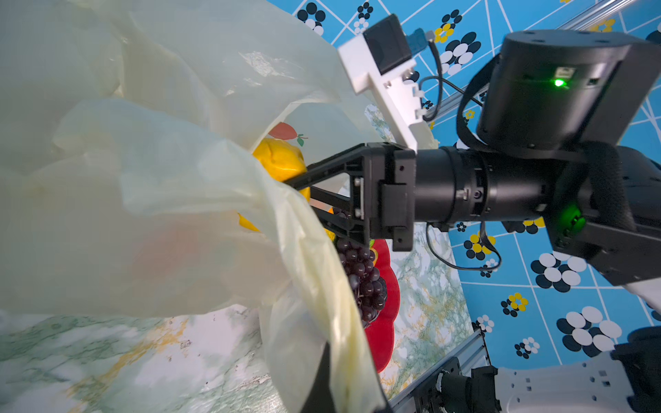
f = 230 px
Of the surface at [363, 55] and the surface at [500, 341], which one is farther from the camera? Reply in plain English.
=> Ranking the surface at [500, 341] and the surface at [363, 55] by depth, the farther comes out as the surface at [500, 341].
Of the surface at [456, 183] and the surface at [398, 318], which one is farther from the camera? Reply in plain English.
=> Ranking the surface at [398, 318] and the surface at [456, 183] by depth, the farther comes out as the surface at [398, 318].
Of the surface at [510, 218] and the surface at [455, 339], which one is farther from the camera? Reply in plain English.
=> Ranking the surface at [455, 339] and the surface at [510, 218] by depth, the farther comes out as the surface at [455, 339].
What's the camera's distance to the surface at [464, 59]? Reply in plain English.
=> The surface at [464, 59] appears at a camera distance of 0.721 meters.
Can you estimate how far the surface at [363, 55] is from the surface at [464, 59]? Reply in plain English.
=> The 3D distance between the surface at [464, 59] and the surface at [363, 55] comes to 0.737 meters.
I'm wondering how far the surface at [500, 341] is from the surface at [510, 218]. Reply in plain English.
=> The actual distance between the surface at [510, 218] and the surface at [500, 341] is close to 0.753 meters.
